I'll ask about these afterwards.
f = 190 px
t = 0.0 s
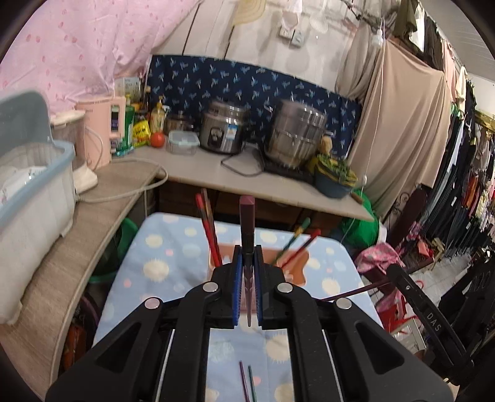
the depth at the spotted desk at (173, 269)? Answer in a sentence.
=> It's roughly 396 mm from the lens.
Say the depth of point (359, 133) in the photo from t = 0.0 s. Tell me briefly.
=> Looks like 1062 mm.
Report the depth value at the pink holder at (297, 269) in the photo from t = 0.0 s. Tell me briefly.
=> 363 mm.
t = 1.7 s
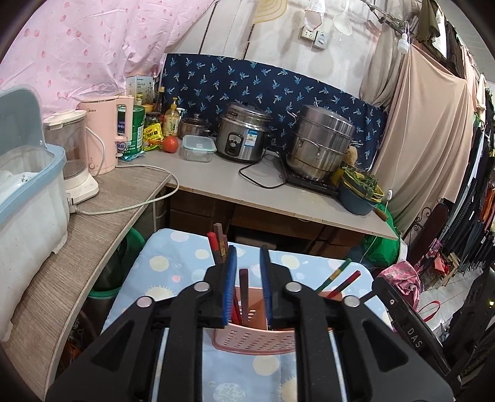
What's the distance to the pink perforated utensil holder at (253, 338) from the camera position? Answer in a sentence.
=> That's 213 mm.
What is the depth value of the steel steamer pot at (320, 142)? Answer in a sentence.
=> The depth is 740 mm.
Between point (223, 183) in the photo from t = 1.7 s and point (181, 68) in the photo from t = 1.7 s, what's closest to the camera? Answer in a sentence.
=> It's point (223, 183) in the photo from t = 1.7 s.
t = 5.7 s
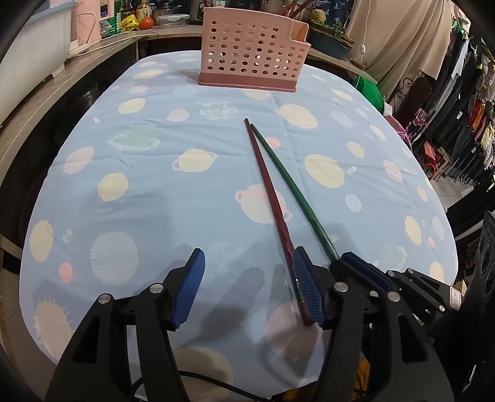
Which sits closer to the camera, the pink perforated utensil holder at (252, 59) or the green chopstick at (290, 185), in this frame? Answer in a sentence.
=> It looks like the green chopstick is nearer.
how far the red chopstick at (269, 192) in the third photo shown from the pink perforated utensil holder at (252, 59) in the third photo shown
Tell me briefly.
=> About 236 mm, straight-line.
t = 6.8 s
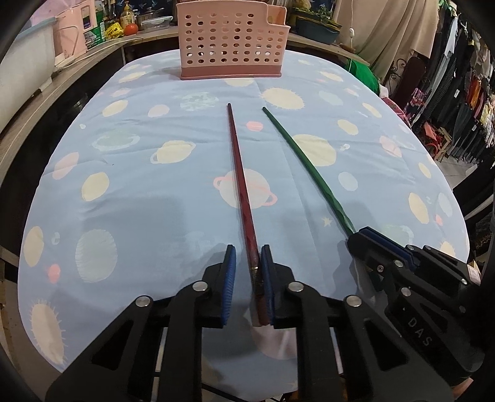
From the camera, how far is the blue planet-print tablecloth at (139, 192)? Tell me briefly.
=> 145 mm, roughly.
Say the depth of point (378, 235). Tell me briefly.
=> Roughly 124 mm from the viewpoint.
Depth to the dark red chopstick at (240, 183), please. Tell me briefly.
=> Somewhere near 158 mm.
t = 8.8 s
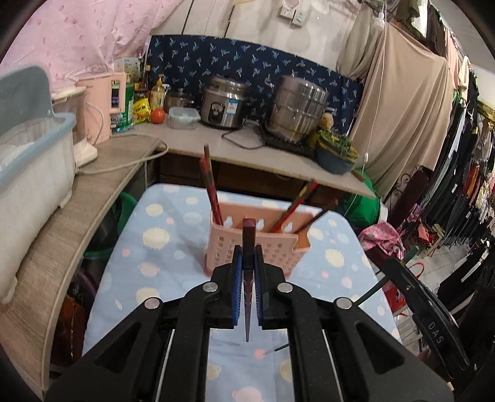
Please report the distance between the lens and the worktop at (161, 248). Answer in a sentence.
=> I'd estimate 367 mm.
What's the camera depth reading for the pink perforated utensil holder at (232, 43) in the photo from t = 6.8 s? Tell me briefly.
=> Close to 225 mm.
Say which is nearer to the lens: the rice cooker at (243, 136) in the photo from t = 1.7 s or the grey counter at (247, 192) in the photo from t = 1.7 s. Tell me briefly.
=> Should be the grey counter.
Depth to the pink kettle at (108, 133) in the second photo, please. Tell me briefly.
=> 445 mm.
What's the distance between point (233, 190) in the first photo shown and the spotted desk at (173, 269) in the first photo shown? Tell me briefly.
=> approx 391 mm
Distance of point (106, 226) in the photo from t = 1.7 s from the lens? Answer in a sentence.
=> It's 335 mm away.
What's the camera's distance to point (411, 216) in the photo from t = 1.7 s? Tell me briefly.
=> Estimated at 1021 mm.
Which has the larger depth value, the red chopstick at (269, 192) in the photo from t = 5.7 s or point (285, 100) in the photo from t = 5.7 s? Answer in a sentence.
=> I think point (285, 100) in the photo from t = 5.7 s.
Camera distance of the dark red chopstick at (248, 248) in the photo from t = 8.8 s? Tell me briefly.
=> Somewhere near 107 mm.
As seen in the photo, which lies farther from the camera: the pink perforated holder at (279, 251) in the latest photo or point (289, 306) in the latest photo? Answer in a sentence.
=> It would be the pink perforated holder at (279, 251) in the latest photo.
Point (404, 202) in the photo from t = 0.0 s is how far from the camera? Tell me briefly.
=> Roughly 1145 mm from the viewpoint.
